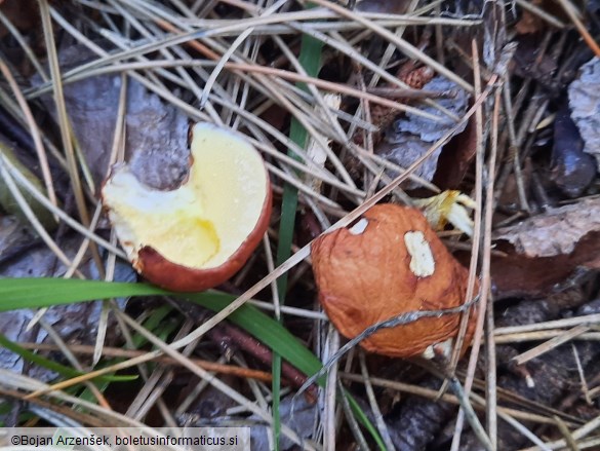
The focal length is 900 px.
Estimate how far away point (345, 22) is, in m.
0.220
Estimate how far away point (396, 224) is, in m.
0.200
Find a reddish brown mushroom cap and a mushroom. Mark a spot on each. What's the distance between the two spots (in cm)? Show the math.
Reddish brown mushroom cap: at (389, 280), depth ≈ 19.6 cm
Mushroom: at (194, 214), depth ≈ 20.7 cm
Offset in the image plane ≈ 4.6 cm
Depth offset = 20.7 − 19.6 = 1.1 cm
Distance = √(offset in the image plane² + depth offset²) = √(4.6² + 1.1²) = 4.7 cm
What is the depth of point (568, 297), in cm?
22.1
